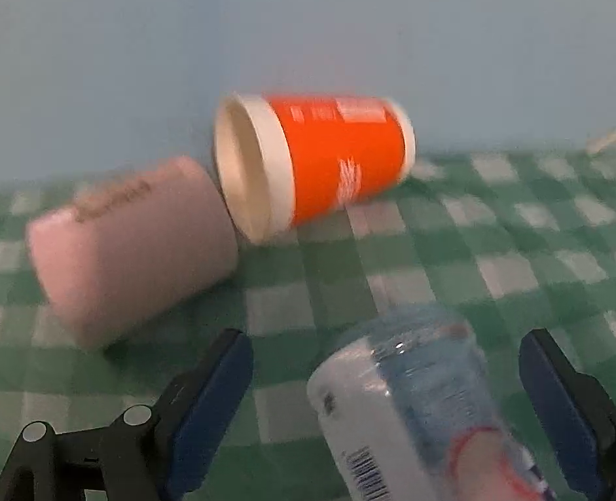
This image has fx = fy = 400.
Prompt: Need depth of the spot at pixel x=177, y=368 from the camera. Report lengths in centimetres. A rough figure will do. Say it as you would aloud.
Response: Twenty centimetres.

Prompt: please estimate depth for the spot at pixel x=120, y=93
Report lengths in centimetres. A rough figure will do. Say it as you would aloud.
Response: Twenty-five centimetres.

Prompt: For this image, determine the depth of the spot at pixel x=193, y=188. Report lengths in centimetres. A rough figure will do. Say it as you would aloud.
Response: Nineteen centimetres.

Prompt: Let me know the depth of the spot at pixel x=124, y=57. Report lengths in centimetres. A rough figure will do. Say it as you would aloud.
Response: Twenty-three centimetres.

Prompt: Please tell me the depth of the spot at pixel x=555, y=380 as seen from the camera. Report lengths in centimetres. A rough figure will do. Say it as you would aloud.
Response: Eight centimetres.

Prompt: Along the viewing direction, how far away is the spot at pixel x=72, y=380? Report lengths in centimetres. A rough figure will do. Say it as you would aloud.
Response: Nineteen centimetres.

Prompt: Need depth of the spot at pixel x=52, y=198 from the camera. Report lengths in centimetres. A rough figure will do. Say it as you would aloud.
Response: Twenty-nine centimetres.

